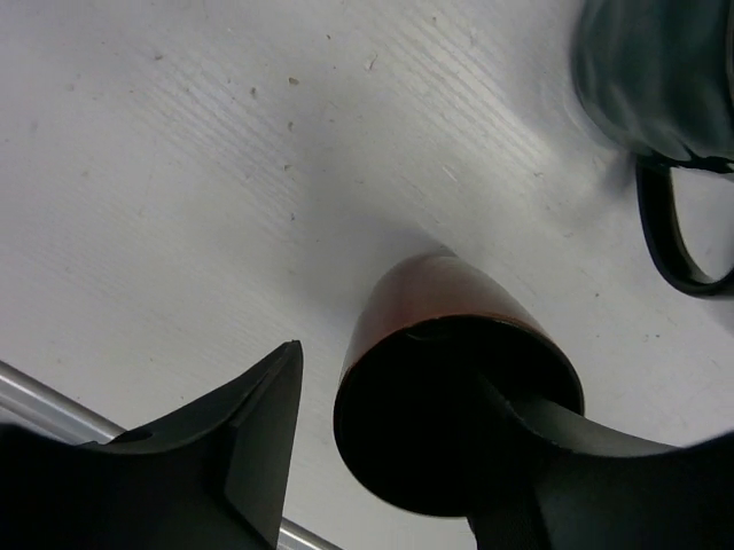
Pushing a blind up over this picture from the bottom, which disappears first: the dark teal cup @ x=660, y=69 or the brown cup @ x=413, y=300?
The brown cup.

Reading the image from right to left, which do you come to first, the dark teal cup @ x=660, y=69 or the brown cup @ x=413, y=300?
The dark teal cup.

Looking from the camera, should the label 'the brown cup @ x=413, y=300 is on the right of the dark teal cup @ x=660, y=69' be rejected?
Yes.

